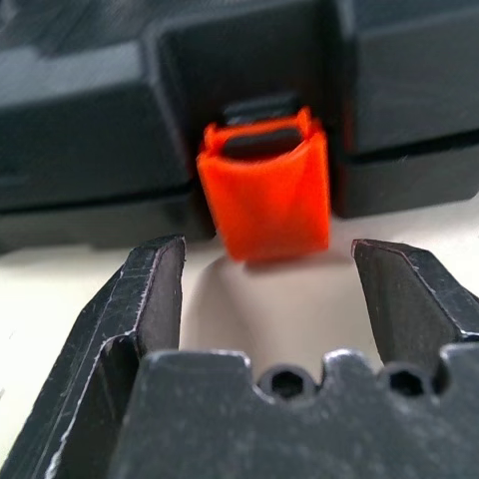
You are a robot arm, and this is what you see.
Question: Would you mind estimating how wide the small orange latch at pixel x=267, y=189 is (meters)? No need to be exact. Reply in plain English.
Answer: The small orange latch at pixel x=267, y=189 is roughly 0.03m across.

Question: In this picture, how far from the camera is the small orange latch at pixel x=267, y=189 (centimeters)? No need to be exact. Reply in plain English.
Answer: The z-distance from the camera to the small orange latch at pixel x=267, y=189 is 8cm.

